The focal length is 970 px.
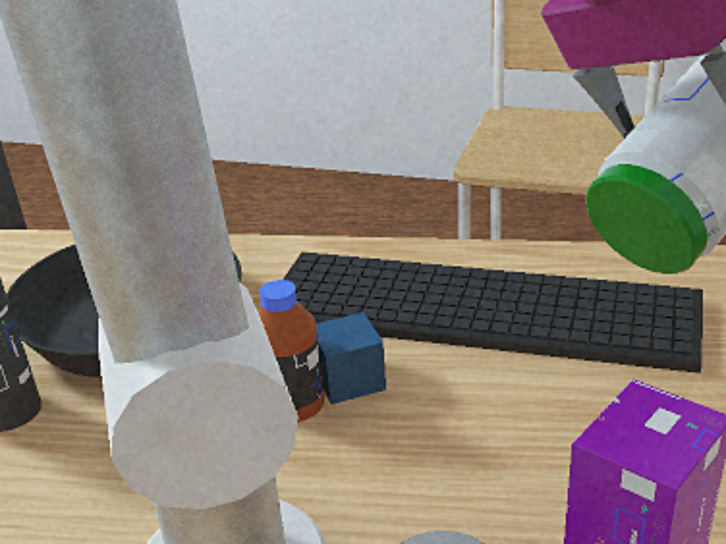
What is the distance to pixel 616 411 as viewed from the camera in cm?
55.0

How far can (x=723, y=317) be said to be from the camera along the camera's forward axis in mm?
953

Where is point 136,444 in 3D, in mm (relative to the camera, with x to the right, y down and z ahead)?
(-126, 96, 532)

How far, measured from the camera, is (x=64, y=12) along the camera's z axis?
1.424ft

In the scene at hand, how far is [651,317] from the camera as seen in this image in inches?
36.65

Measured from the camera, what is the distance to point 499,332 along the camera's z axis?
92.7cm

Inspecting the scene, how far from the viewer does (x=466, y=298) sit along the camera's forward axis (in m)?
0.982

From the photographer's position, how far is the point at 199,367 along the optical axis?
1.705 ft

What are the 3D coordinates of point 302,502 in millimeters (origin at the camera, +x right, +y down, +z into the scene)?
(-49, 186, 768)

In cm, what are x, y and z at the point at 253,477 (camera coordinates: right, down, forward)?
(-6.5, 12.2, 56.8)

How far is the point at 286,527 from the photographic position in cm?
69.8

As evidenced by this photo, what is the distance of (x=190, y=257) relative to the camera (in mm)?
509
